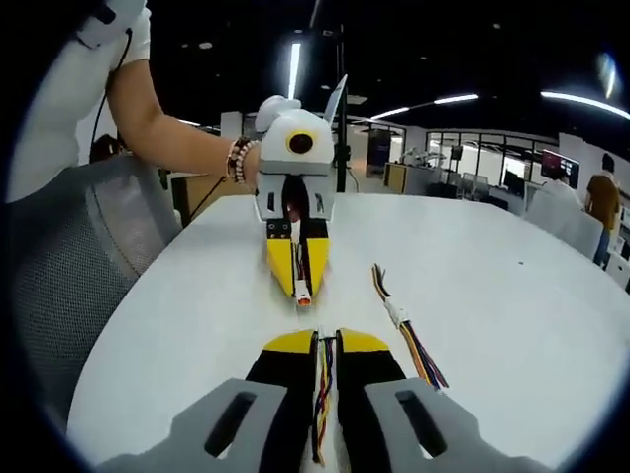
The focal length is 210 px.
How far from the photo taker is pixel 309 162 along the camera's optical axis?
0.668 feet

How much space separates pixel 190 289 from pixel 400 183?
5178 mm

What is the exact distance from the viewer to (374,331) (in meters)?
0.15

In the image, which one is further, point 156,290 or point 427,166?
point 427,166

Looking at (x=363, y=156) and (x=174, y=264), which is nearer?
(x=174, y=264)

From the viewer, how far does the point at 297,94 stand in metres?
4.50

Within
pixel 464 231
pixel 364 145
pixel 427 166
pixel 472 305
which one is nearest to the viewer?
pixel 472 305

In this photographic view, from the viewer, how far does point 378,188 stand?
491.5 centimetres

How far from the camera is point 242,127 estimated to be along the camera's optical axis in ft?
16.65

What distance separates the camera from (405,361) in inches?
4.73

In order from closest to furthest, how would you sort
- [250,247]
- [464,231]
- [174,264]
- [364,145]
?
1. [174,264]
2. [250,247]
3. [464,231]
4. [364,145]

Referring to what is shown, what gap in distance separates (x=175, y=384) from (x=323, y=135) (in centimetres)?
24.0

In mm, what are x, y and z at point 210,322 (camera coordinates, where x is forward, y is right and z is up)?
(150, -89, -72)

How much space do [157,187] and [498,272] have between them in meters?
0.58

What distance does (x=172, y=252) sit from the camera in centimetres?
25.8

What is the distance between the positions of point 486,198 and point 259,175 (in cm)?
492.6

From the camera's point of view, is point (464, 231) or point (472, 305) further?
point (464, 231)

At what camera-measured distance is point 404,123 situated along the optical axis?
17.295 feet

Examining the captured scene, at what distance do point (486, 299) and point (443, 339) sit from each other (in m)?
0.10

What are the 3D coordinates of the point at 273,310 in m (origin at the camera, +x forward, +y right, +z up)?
(0.171, -0.036, -0.064)

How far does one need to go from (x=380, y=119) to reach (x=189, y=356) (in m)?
6.58

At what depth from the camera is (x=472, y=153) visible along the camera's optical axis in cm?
431.5

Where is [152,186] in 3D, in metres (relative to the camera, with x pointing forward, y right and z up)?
(0.280, -0.289, 0.088)
